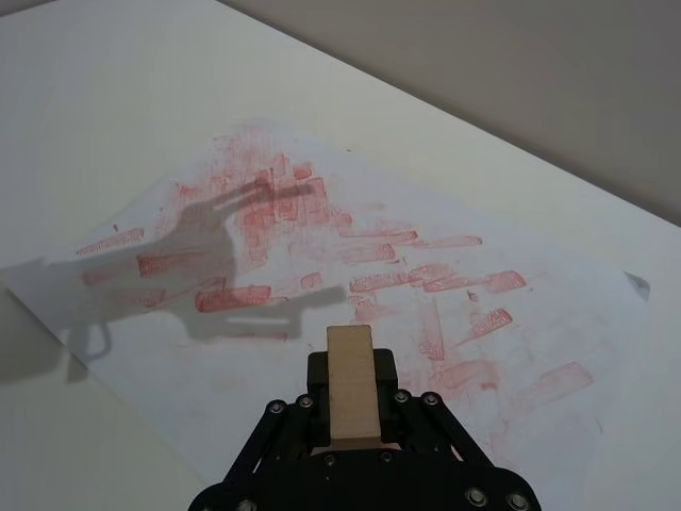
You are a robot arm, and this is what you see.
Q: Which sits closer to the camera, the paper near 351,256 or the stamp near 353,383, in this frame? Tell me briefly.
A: The stamp is in front.
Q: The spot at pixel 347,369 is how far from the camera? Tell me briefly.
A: It's 15.2cm away.
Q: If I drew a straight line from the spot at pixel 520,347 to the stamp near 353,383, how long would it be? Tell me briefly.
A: My estimate is 10.5cm.
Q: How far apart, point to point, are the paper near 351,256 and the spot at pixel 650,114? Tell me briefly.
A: 18.2cm
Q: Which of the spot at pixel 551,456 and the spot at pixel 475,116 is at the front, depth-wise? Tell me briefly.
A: Pretty sure it's the spot at pixel 551,456.
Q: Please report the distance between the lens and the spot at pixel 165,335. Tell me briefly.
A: Around 21.6cm.
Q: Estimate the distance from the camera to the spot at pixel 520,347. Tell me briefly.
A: I'd estimate 20.9cm.
